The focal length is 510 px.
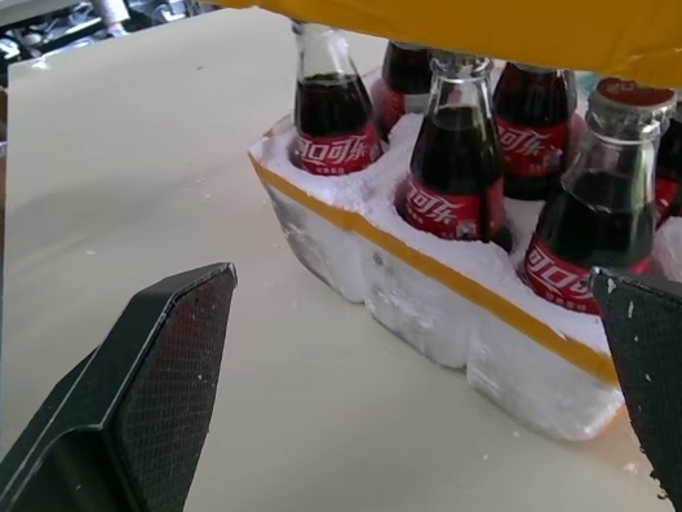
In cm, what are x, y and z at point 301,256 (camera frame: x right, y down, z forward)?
(-2.7, 0.0, 35.7)

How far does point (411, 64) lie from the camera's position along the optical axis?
0.33 meters

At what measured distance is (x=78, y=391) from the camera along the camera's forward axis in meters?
0.06

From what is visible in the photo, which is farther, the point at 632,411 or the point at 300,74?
the point at 300,74

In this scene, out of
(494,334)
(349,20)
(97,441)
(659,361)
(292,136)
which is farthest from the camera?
(292,136)

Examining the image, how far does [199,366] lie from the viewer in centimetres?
8.1

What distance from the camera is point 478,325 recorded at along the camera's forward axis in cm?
24.4

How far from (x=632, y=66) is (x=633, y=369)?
7.9 cm

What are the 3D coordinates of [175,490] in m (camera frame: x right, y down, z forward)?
(-0.023, 0.033, 0.071)

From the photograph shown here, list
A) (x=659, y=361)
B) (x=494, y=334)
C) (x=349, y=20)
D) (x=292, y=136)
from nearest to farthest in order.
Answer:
(x=659, y=361) < (x=349, y=20) < (x=494, y=334) < (x=292, y=136)

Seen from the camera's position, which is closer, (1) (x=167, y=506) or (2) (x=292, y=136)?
(1) (x=167, y=506)

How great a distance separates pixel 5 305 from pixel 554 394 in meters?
0.41

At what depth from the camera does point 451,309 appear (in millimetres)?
253

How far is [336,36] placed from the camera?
0.28 meters

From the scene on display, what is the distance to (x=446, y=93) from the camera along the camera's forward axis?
228 mm

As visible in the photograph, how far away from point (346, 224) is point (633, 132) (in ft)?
0.48

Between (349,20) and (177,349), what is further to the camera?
(349,20)

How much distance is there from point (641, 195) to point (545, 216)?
0.04 meters

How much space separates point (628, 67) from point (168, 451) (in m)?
0.13

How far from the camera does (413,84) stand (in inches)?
13.24

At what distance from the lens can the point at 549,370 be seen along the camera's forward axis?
221 mm

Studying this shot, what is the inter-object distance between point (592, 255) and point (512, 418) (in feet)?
0.40

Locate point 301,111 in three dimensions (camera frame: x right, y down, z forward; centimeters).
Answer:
(-2.3, -8.4, 29.5)
